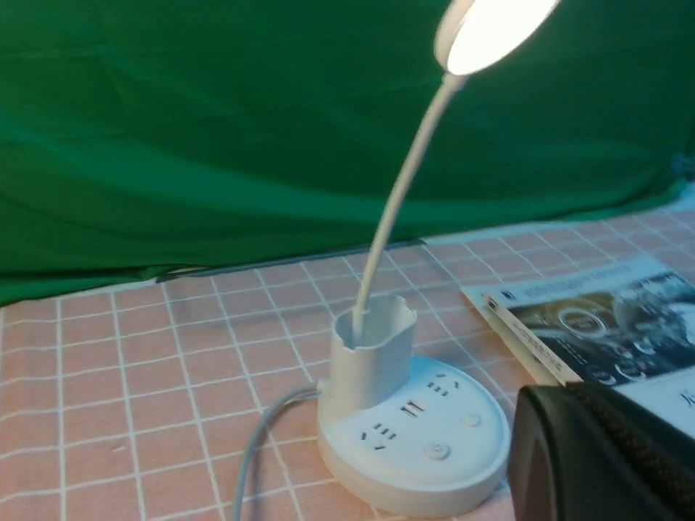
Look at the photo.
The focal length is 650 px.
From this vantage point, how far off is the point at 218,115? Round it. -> The estimated depth of the point at 218,115 from the camera is 0.59 metres.
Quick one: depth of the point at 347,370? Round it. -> The point at 347,370 sits 0.43 metres from the camera.
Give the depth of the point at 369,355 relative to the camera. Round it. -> In this image, the depth of the point at 369,355 is roughly 0.43 metres.
